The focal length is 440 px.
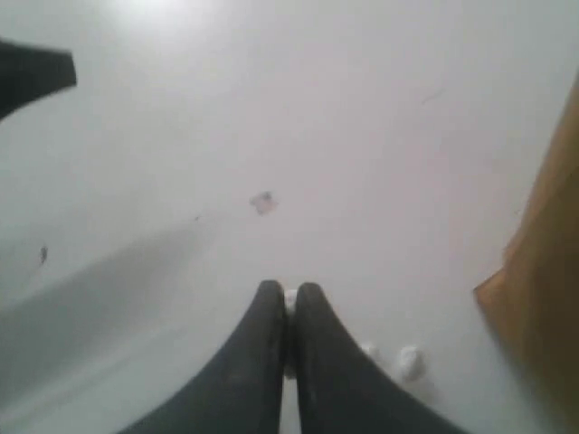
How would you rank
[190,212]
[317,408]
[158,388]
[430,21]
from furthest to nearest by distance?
[430,21], [190,212], [158,388], [317,408]

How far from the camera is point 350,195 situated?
433mm

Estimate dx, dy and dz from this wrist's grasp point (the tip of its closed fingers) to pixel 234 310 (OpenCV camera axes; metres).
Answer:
(-0.047, 0.068, 0.274)

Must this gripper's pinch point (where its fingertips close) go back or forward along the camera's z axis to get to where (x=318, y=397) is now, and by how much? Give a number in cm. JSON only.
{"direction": "back", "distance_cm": 5.1}

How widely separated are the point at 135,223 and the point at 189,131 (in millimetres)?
117

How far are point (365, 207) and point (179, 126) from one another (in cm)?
22.6

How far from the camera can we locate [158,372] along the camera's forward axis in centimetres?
37.7

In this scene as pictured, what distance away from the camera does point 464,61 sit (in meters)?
0.488

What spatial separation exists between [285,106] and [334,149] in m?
0.079

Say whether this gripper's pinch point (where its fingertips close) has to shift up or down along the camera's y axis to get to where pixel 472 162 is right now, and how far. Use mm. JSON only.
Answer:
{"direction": "up", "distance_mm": 66}

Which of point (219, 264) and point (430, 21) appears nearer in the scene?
point (219, 264)

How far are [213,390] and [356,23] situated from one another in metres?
0.526

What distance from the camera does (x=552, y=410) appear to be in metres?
0.335

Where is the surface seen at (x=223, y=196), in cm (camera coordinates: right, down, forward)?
(-6.6, -0.1, 44.8)

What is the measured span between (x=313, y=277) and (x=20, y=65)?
27.6 cm

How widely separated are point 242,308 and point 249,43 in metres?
0.319

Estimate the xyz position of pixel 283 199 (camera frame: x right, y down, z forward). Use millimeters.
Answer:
(-5, 2, 440)

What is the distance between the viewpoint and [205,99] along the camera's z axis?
509 mm

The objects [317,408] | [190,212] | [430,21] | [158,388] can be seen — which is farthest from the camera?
[430,21]

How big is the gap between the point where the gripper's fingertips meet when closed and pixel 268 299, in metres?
0.016

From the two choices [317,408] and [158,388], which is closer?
[317,408]

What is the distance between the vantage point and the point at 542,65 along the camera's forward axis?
18.76 inches

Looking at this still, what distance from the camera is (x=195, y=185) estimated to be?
1.503 ft

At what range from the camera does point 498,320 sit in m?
0.366

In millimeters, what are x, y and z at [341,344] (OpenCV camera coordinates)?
(10, 28, 86)

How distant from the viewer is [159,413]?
62mm

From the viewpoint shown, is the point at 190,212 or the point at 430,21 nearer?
the point at 190,212
